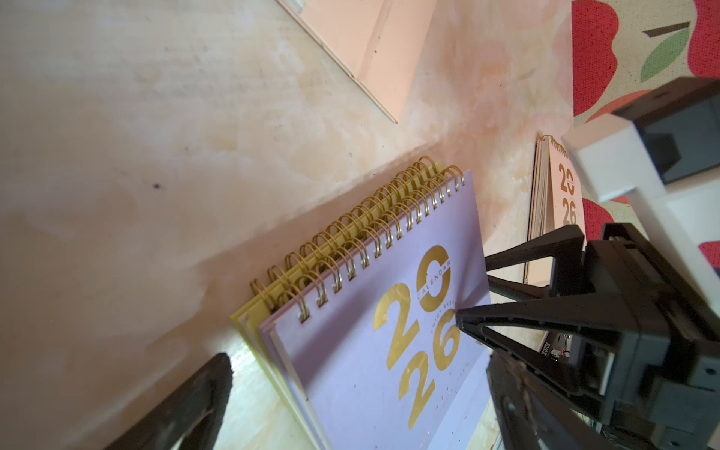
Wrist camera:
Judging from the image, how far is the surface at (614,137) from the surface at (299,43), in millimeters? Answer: about 141 mm
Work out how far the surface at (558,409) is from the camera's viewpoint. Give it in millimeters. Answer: about 65 mm
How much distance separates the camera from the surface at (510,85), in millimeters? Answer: about 264 mm
